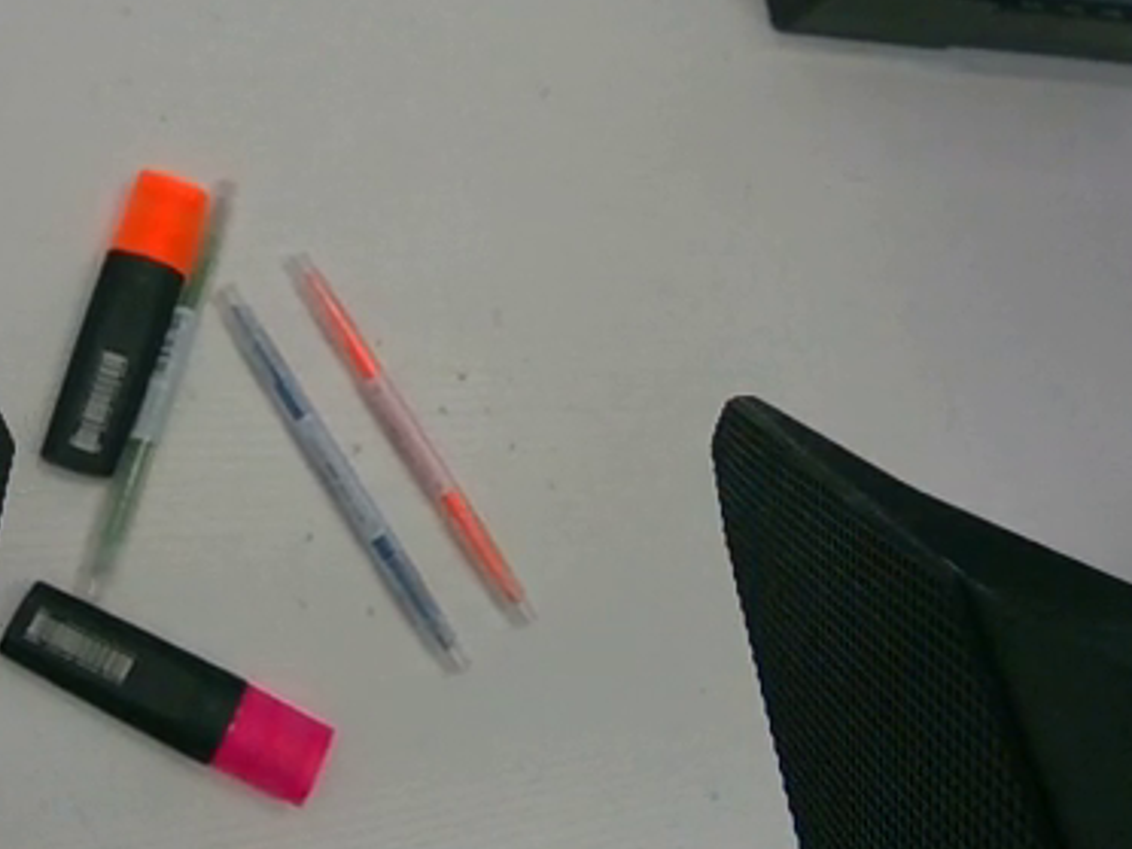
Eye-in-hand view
camera range to the blue-grey pen at [348, 482] (centimetres): 40.0
camera range to the green pen at [144, 461] (centimetres): 38.3
camera range to the pink highlighter at [165, 692] (centimetres): 35.0
camera range to the orange highlighter at [126, 317] (centimetres): 38.4
camera range to the orange pen at [409, 433] (centimetres): 41.5
the pink highlighter at [165, 692] end-to-end length (centimetres): 10.3
width across the pink highlighter at [165, 692] (centimetres): 2.6
